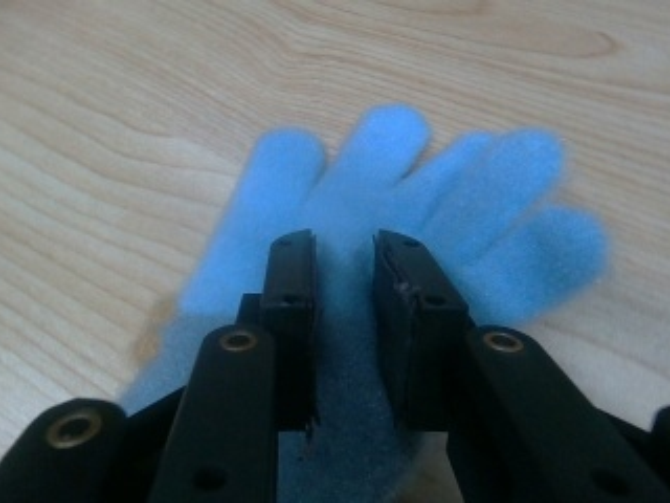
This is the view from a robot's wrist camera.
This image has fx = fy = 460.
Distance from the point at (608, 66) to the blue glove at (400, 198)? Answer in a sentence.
In the real scene, the blue glove at (400, 198) and the point at (608, 66) are separated by 9 centimeters, point to point.
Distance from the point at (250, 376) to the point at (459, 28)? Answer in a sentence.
In the real scene, the point at (459, 28) and the point at (250, 376) are separated by 14 centimeters, point to point.
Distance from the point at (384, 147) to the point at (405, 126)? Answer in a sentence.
In the real scene, the point at (405, 126) and the point at (384, 147) are separated by 2 centimeters, point to point.
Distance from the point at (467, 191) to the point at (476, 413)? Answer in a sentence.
In the real scene, the point at (476, 413) and the point at (467, 191) are separated by 6 centimeters, point to point.
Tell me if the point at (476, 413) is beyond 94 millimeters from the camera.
no
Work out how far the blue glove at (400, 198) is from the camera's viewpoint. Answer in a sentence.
Measured from the camera, the blue glove at (400, 198) is 11 centimeters away.
